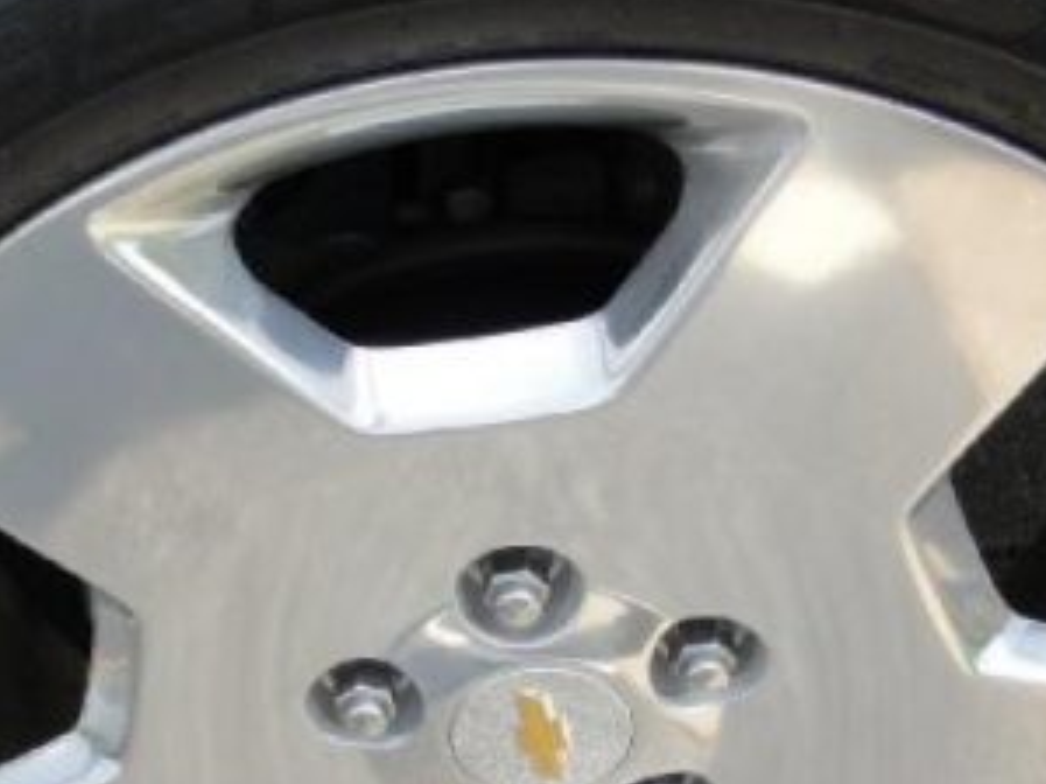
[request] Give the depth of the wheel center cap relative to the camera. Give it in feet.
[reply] ~4.6 feet.
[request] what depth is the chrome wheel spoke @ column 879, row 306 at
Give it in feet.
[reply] ~4.3 feet.
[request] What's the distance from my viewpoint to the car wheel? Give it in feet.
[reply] ~4.4 feet.
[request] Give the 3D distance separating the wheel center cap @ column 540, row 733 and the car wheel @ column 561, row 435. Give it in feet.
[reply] ~0.4 feet.
